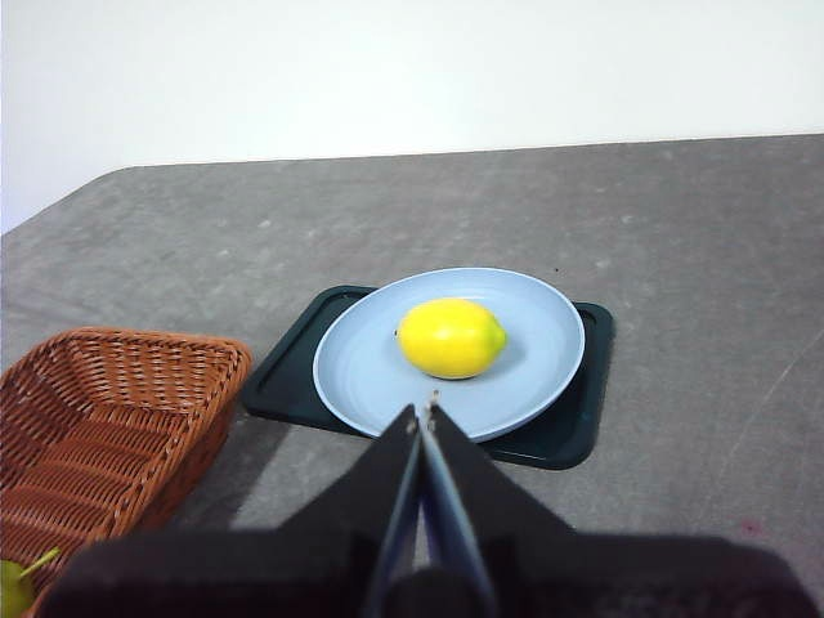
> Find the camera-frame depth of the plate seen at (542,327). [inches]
17.3in
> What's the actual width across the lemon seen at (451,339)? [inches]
2.6in
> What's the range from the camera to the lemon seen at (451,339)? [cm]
38.4cm
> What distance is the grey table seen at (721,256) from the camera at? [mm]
497mm
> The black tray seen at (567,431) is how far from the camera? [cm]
36.8cm
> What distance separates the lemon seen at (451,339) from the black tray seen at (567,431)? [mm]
94mm
